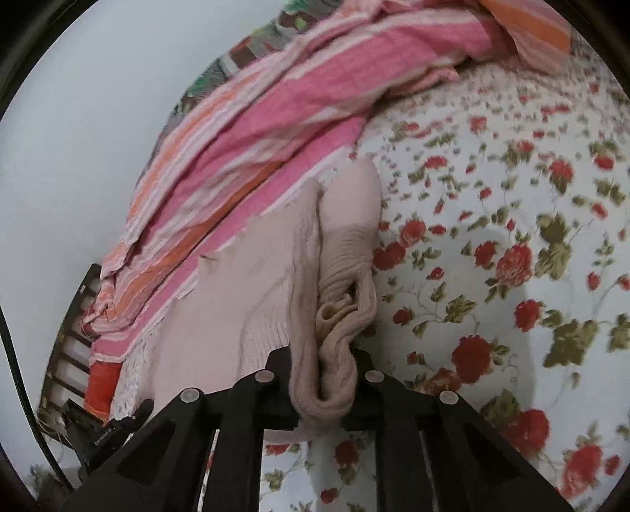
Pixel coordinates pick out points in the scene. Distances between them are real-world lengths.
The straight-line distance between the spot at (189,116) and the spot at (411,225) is 446 mm.
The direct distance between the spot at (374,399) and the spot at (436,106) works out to 309 mm.
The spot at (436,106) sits 222 mm from the camera.
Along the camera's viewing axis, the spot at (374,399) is 73 mm out.
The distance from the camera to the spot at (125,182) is 581 mm.
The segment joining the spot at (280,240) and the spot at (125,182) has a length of 743 mm.
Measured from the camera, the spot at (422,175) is 172 mm away.
